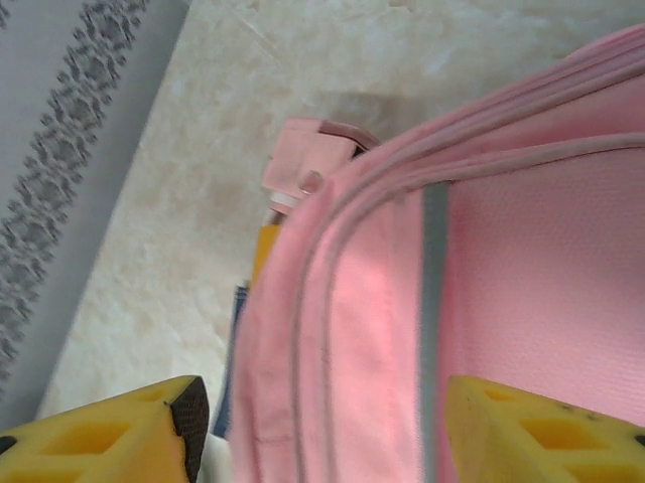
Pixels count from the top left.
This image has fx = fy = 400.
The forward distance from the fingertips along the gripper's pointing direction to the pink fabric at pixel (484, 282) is 2.0 inches.
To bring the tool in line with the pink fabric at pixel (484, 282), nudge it right.
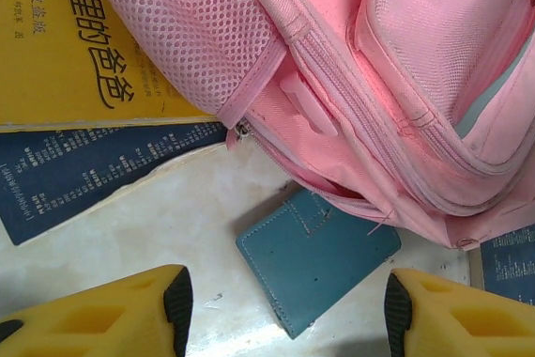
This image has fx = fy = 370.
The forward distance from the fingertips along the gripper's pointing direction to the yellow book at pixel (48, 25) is 5.0 inches.
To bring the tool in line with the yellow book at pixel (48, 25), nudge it left.
